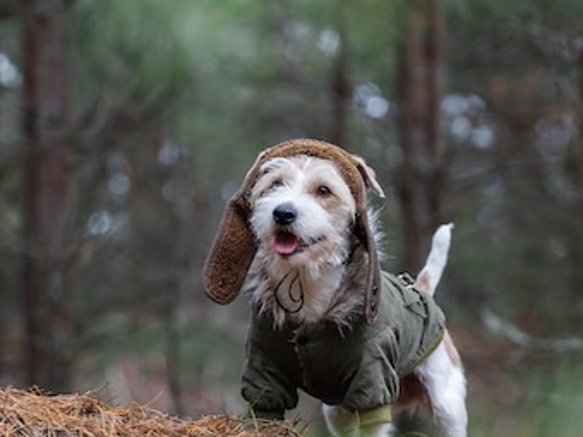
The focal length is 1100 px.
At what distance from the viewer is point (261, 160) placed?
4.56 meters

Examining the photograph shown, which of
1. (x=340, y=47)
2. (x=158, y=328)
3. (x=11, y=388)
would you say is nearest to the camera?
(x=11, y=388)

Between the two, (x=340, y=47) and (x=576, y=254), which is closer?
(x=340, y=47)

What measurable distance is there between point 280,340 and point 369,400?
441mm

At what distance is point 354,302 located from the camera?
4.36 metres

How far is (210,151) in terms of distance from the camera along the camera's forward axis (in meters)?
21.0

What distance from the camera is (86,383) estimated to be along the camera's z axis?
17.1m

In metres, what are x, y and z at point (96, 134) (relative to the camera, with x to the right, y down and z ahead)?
(-1.82, -0.79, 10.24)

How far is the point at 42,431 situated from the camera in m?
3.55

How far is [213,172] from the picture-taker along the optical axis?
21.7m

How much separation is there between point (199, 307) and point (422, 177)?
9769 mm

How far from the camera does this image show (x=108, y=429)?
374 cm

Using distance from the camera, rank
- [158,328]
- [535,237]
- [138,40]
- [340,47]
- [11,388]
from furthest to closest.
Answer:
[535,237]
[158,328]
[340,47]
[138,40]
[11,388]

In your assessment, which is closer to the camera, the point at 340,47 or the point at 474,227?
the point at 340,47

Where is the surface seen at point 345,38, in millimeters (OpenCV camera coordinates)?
(572, -1917, 11847)

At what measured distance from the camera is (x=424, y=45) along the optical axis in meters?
11.4

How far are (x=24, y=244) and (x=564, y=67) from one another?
212 inches

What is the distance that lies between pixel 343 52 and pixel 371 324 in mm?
8307

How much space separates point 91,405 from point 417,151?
278 inches

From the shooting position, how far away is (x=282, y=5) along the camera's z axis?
11.2 metres

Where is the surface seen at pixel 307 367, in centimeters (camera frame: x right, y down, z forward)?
(6, 59, 439)

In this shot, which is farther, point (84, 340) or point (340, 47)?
point (340, 47)

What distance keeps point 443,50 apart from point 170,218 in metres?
6.11
